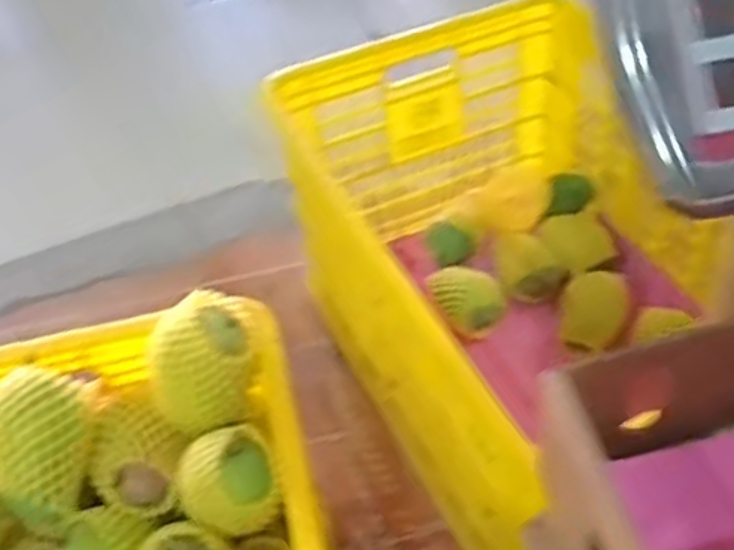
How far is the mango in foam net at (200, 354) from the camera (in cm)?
66.9
